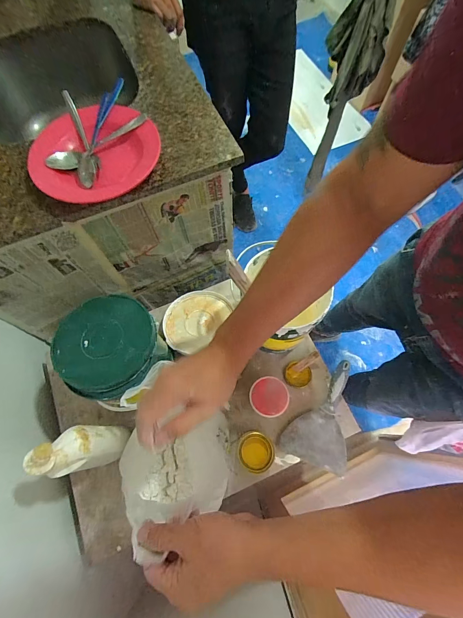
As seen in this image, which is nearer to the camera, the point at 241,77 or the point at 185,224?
the point at 185,224

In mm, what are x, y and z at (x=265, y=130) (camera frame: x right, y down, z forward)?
(135, -709, 1174)

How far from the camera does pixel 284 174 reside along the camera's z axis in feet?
5.938

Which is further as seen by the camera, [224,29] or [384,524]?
[224,29]

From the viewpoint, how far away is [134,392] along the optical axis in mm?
464

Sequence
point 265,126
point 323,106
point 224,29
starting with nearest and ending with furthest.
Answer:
point 224,29, point 265,126, point 323,106

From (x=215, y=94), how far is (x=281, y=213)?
738mm

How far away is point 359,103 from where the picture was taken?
200.2cm

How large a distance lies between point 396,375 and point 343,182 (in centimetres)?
55.7

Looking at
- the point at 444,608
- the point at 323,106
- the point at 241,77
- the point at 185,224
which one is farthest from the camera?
the point at 323,106

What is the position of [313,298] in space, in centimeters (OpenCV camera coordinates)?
(10.5, -1.3, 37.8)

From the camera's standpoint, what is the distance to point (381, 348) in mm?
1346

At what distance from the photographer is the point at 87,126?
21.91 inches

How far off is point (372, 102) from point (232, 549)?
2.578 meters

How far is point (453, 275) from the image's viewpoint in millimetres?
319

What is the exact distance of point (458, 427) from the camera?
0.534m

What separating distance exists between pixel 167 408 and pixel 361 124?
8.028 ft

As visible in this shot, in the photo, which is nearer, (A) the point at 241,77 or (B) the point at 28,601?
(B) the point at 28,601

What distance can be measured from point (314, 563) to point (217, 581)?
0.325ft

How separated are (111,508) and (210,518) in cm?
41.2

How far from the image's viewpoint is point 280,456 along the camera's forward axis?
0.632 metres

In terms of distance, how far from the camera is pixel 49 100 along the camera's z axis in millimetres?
797

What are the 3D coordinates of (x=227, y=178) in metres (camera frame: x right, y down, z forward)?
(-0.008, -0.268, 0.609)
